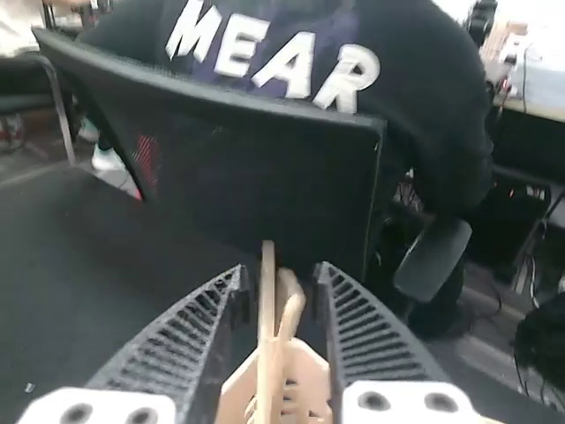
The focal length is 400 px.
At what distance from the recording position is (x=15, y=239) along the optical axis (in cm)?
45.2

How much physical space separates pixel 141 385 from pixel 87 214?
18.31 inches

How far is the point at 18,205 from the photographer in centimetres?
50.1

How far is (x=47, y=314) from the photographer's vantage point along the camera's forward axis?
1.214 feet

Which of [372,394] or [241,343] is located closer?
[372,394]

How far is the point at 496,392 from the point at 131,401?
0.367 metres

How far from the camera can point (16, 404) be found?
0.303 metres

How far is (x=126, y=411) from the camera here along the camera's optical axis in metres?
0.070

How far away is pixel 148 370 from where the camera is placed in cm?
8.4

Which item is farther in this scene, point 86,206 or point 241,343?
point 86,206

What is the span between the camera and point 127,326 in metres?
0.361

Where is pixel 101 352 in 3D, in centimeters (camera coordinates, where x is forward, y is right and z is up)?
(34.1, -14.9, -12.3)

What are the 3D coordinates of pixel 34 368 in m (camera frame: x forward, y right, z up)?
(0.326, -0.197, -0.132)

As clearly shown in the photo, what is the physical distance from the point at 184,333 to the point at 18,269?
0.403 meters

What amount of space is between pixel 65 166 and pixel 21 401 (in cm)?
35.6

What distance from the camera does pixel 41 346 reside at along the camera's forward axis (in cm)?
34.2

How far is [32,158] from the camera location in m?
1.494

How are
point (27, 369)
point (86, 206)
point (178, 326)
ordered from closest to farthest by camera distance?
point (178, 326) < point (27, 369) < point (86, 206)

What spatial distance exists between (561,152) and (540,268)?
433 mm

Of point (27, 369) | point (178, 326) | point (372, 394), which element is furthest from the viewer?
point (27, 369)

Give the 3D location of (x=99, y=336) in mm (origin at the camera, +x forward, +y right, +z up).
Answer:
(353, -156, -114)

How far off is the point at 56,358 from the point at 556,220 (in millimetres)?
1576

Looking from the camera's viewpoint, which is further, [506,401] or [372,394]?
[506,401]
